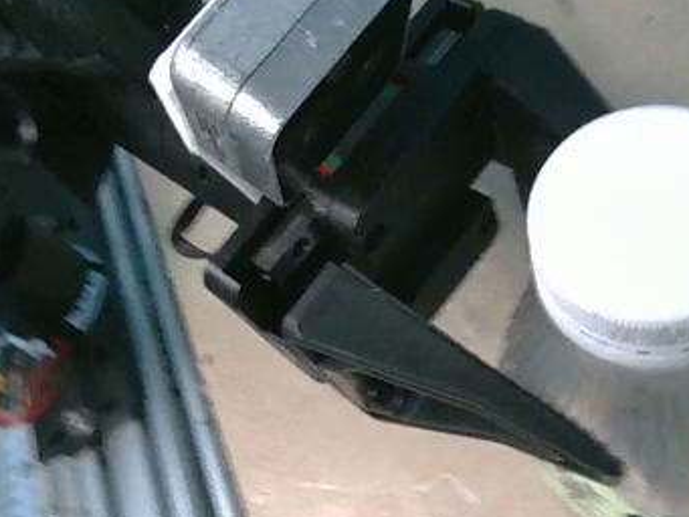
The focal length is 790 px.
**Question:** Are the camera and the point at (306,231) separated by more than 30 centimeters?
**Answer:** No

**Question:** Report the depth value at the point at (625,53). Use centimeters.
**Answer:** 39.6 centimeters

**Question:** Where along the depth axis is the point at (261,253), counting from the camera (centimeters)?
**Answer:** 19.5 centimeters

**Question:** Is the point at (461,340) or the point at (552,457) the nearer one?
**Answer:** The point at (552,457)

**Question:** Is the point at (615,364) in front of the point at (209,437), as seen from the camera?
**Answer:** Yes

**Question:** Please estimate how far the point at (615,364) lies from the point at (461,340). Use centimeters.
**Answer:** 22.8 centimeters

